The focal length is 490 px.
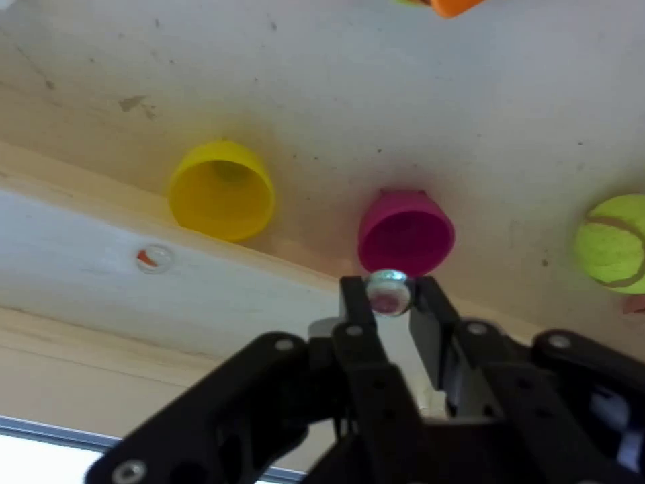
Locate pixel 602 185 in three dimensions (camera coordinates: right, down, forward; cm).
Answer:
(18.1, -3.7, 32.8)

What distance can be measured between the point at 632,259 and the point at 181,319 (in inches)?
10.36

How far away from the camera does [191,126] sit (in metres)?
0.277

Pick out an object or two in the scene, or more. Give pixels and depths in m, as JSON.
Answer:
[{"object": "purple vessel", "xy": [404, 232], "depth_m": 0.326}, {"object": "small shiny ball", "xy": [387, 303], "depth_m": 0.171}, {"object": "yellow bowl", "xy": [221, 195], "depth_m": 0.292}, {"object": "tennis ball", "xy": [634, 243], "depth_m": 0.294}]

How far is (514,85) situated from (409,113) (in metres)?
0.059

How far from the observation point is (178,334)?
0.283m

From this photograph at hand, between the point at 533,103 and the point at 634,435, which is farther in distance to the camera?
the point at 533,103

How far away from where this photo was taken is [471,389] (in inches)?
4.40

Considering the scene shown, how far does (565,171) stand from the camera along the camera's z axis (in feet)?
1.047

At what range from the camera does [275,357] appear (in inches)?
4.48

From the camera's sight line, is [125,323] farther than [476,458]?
Yes

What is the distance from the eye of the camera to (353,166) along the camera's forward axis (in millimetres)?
304

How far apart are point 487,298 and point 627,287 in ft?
0.339

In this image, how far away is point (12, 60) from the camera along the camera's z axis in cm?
24.5

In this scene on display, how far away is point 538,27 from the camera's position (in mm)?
259

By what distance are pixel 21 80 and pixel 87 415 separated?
177mm

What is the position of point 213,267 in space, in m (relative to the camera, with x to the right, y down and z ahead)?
(-0.056, 0.013, 0.252)

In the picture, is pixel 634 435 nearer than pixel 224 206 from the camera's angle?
Yes
